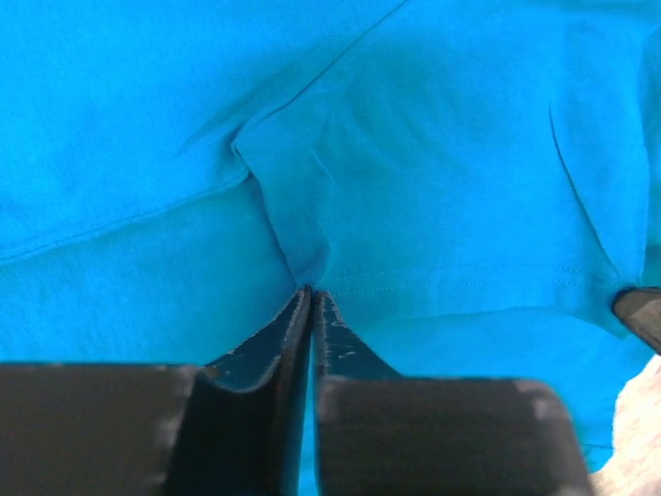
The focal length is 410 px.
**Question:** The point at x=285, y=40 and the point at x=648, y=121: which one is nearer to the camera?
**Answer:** The point at x=285, y=40

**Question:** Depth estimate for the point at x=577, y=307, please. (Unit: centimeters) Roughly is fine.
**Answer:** Roughly 19 centimeters

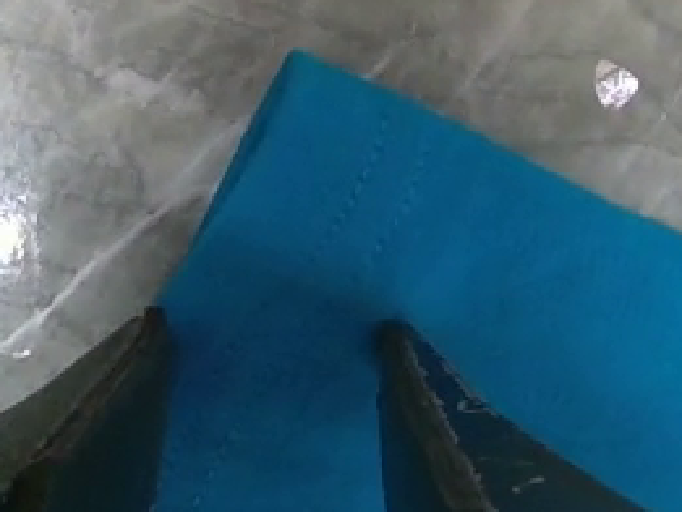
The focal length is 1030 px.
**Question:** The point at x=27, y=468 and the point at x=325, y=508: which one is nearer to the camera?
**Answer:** The point at x=27, y=468

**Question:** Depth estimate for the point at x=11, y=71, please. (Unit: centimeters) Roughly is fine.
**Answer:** Roughly 14 centimeters

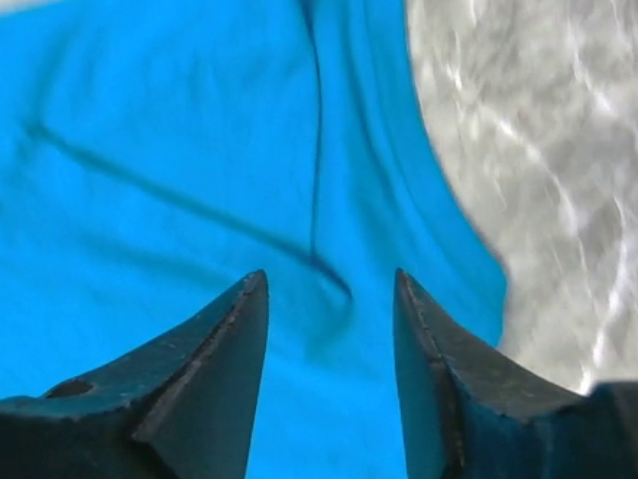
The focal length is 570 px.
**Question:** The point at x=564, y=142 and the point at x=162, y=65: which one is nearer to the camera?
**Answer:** The point at x=564, y=142

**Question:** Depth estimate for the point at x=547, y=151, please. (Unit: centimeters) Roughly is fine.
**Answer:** Roughly 22 centimeters

